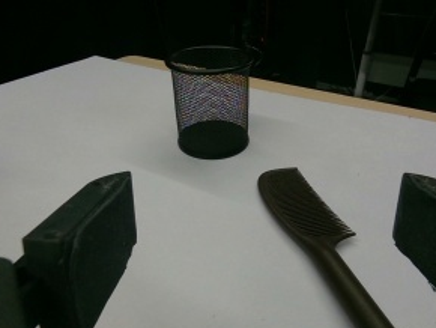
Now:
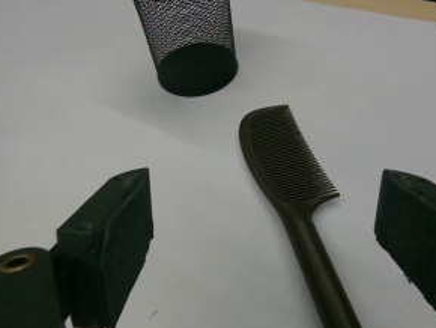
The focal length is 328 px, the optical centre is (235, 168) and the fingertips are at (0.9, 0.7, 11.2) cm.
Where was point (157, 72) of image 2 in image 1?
[178, 139]
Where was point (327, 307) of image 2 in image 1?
[363, 319]
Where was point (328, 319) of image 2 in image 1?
out of view
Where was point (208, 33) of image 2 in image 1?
[227, 110]
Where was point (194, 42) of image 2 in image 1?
[214, 119]
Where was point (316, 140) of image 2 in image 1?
[326, 195]
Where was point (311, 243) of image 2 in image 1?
[340, 268]
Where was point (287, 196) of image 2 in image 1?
[310, 233]
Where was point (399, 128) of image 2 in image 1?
[393, 187]
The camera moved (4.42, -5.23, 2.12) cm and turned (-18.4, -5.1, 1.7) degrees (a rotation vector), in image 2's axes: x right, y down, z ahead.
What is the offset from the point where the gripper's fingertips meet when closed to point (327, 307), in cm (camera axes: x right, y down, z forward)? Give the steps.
Match in image 1: (363, 319)
Lens distortion: small
With the camera's turn undone = (363, 319) rotated by (18.4, 5.1, -1.7) degrees = (388, 204)
Parallax in y = 204 − 307 = -103 px
Pixels from centre = 204 − 168 = 36 px
Depth = (focal length × move down − pixels from centre × move ahead) ÷ parallax = (328 × (-5.23) − 36 × 2.12) ÷ (-103) = (-1715.44 − 76.32) ÷ (-103) = -1791.76 ÷ (-103) = 17.4 cm
Right of the camera = (x − centre x) × depth ÷ focal length = (327 − 235) × 17.4 ÷ 328 = 4.9 cm
Down from the camera = (y − centre y) × depth ÷ focal length = (307 − 168) × 17.4 ÷ 328 = 7.4 cm
Offset = (right, down, depth) − fingertips = (4.9, 7.4, 17.4) − (0.9, 0.7, 11.2) = (4.0, 6.7, 6.2) cm
Between the fingers? no
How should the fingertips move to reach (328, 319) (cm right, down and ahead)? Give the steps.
Match in image 1: out of view, so can't triangulate
Depth ≈ 17.2 cm
Right of the camera = (x − centre x) × depth ÷ focal length = (328 − 235) × 17.2 ÷ 328 = 4.9 cm
Down from the camera = (y − centre y) × depth ÷ focal length = (319 − 168) × 17.2 ÷ 328 = 7.9 cm
Offset = (right, down, depth) − fingertips = (4.9, 7.9, 17.2) − (0.9, 0.7, 11.2) = (4.0, 7.2, 6.0) cm
Between the fingers? no
